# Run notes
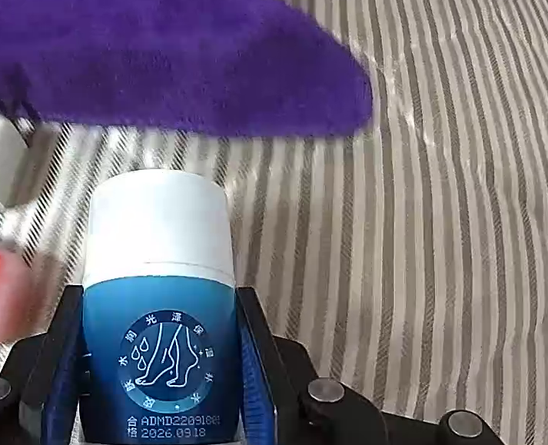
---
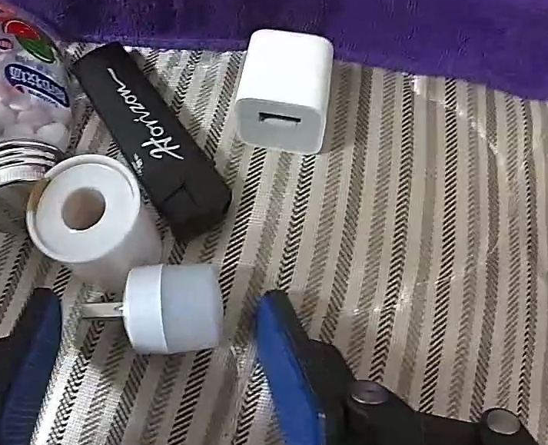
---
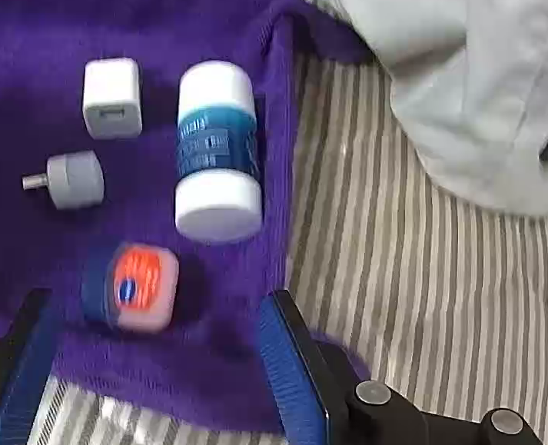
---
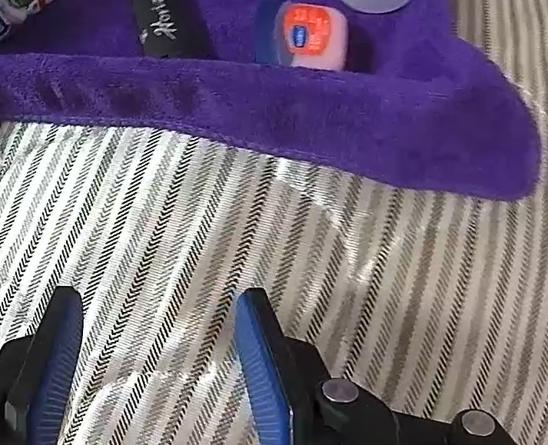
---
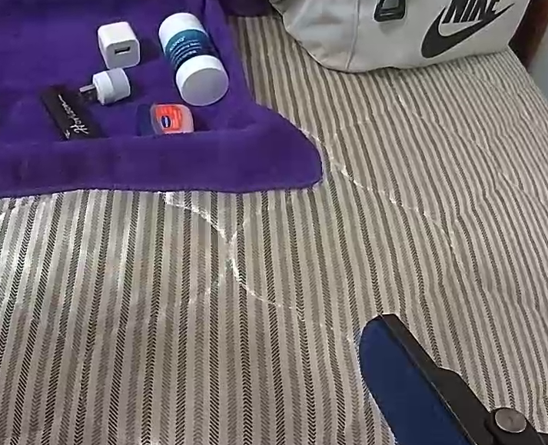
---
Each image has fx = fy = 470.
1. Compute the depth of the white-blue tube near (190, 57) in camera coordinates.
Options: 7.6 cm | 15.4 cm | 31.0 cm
31.0 cm
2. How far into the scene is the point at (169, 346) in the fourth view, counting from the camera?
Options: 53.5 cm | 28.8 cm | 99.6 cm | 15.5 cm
15.5 cm
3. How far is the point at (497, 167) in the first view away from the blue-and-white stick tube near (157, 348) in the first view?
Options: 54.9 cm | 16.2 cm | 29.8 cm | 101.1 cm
16.2 cm
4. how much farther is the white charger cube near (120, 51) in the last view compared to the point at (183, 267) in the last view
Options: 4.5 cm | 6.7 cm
6.7 cm
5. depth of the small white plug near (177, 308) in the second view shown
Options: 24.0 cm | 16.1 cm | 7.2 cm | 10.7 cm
10.7 cm
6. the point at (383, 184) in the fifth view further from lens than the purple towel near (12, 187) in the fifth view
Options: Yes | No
Yes
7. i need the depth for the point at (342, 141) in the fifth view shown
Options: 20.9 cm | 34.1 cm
34.1 cm
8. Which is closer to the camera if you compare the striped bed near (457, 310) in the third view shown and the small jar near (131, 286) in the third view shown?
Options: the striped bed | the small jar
the small jar
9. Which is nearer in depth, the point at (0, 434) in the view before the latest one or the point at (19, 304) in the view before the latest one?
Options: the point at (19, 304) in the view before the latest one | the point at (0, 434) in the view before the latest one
the point at (0, 434) in the view before the latest one
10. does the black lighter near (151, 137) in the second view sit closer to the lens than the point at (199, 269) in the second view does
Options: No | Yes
No
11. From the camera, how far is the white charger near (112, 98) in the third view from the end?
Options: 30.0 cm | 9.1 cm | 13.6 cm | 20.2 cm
20.2 cm
